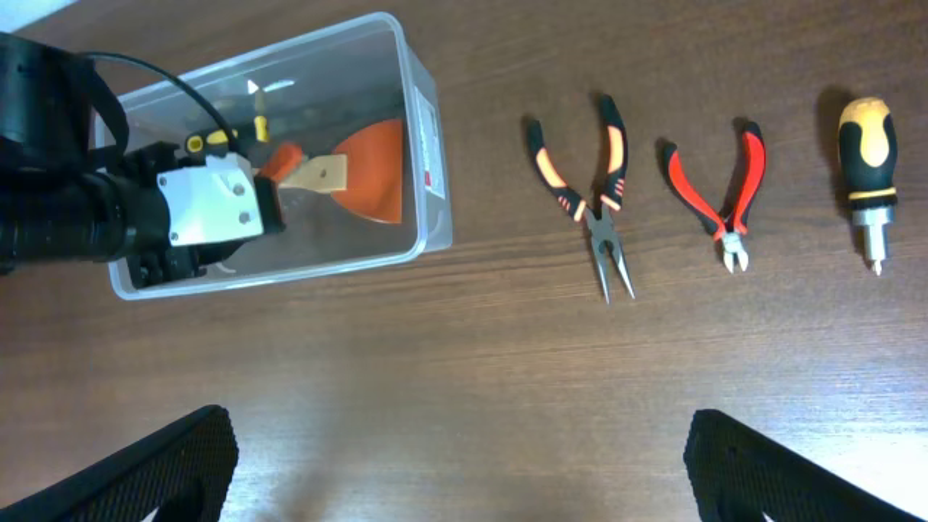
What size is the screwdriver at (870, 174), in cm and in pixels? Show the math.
Real size ≈ 12.2 cm
Endpoints: (864, 99), (878, 274)
Size in pixels = sqrt((878 - 864)^2 + (274 - 99)^2) = 176 px
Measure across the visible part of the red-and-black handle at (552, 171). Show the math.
Real size ≈ 8.9 cm
Endpoints: (528, 129), (580, 219)
Size in pixels = sqrt((580 - 528)^2 + (219 - 129)^2) = 104 px
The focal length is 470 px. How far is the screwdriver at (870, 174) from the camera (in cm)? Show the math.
Distance = focal length * real size / size in pixels = 470 * 12.2 / 176 = 32.6 cm
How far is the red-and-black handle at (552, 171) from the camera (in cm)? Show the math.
Distance = focal length * real size / size in pixels = 470 * 8.9 / 104 = 40.2 cm
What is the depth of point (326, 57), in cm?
38.2
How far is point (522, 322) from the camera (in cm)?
41.1
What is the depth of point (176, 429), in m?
0.079
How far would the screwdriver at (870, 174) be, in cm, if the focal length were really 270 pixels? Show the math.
Distance = focal length * real size / size in pixels = 270 * 12.2 / 176 = 18.7 cm
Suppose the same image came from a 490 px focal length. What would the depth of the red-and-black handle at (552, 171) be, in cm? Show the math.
Distance = focal length * real size / size in pixels = 490 * 8.9 / 104 = 41.9 cm
